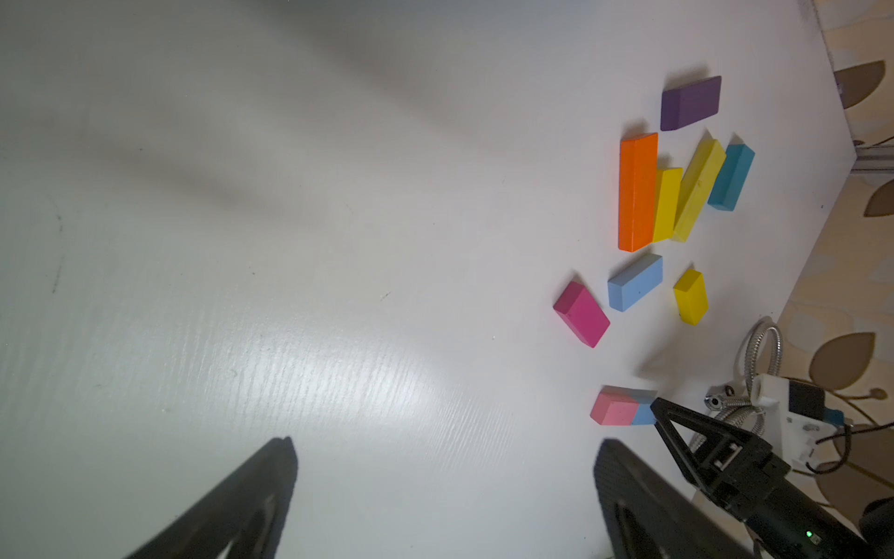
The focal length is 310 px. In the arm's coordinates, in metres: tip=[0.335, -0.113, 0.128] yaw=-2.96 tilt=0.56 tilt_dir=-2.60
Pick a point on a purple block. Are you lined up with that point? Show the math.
Purple block: pixel (690, 103)
Where the gripper would land: (353, 320)
Offset right in the picture ≈ 0.284 m
Offset up in the picture ≈ 0.134 m
Picture right, in the arm's axes = (cos(yaw), sin(yaw)) = (cos(-2.96), sin(-2.96)) = (-0.984, -0.181)
Picture up, in the arm's axes = (-sin(yaw), cos(yaw)) = (0.181, -0.984)
Move = offset right · picture right + offset up · picture up = 0.284 · (-0.984, -0.181) + 0.134 · (0.181, -0.984) = (-0.255, -0.183) m
Target = tip + move = (0.335, -0.113) + (-0.255, -0.183) = (0.080, -0.296) m
Distance to move = √((-0.255)² + (-0.183)²) = 0.314 m
Lined up (within 0.02 m)? 0.314 ≥ 0.02, so no
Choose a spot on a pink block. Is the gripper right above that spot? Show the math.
Pink block: pixel (579, 309)
Where the gripper would land: (353, 320)
Offset right in the picture ≈ 0.183 m
Offset up in the picture ≈ -0.022 m, after correcting for the viewing angle (in raw pixels, the point is above the landing spot)
Picture right, in the arm's axes = (cos(yaw), sin(yaw)) = (cos(-2.96), sin(-2.96)) = (-0.984, -0.181)
Picture up, in the arm's axes = (-sin(yaw), cos(yaw)) = (0.181, -0.984)
Move = offset right · picture right + offset up · picture up = 0.183 · (-0.984, -0.181) + (-0.022) · (0.181, -0.984) = (-0.184, -0.011) m
Target = tip + move = (0.335, -0.113) + (-0.184, -0.011) = (0.151, -0.124) m
Distance to move = √((-0.184)² + (-0.011)²) = 0.184 m
Lined up (within 0.02 m)? 0.184 ≥ 0.02, so no
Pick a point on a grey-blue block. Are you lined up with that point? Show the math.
Grey-blue block: pixel (640, 276)
Where the gripper would land: (353, 320)
Offset right in the picture ≈ 0.261 m
Offset up in the picture ≈ -0.005 m, after correcting for the viewing angle (in raw pixels, the point is above the landing spot)
Picture right, in the arm's axes = (cos(yaw), sin(yaw)) = (cos(-2.96), sin(-2.96)) = (-0.984, -0.181)
Picture up, in the arm's axes = (-sin(yaw), cos(yaw)) = (0.181, -0.984)
Move = offset right · picture right + offset up · picture up = 0.261 · (-0.984, -0.181) + (-0.005) · (0.181, -0.984) = (-0.258, -0.042) m
Target = tip + move = (0.335, -0.113) + (-0.258, -0.042) = (0.077, -0.155) m
Distance to move = √((-0.258)² + (-0.042)²) = 0.261 m
Lined up (within 0.02 m)? 0.261 ≥ 0.02, so no
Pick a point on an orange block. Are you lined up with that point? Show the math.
Orange block: pixel (638, 148)
Where the gripper would land: (353, 320)
Offset right in the picture ≈ 0.226 m
Offset up in the picture ≈ 0.099 m
Picture right, in the arm's axes = (cos(yaw), sin(yaw)) = (cos(-2.96), sin(-2.96)) = (-0.984, -0.181)
Picture up, in the arm's axes = (-sin(yaw), cos(yaw)) = (0.181, -0.984)
Move = offset right · picture right + offset up · picture up = 0.226 · (-0.984, -0.181) + 0.099 · (0.181, -0.984) = (-0.204, -0.138) m
Target = tip + move = (0.335, -0.113) + (-0.204, -0.138) = (0.131, -0.251) m
Distance to move = √((-0.204)² + (-0.138)²) = 0.246 m
Lined up (within 0.02 m)? 0.246 ≥ 0.02, so no
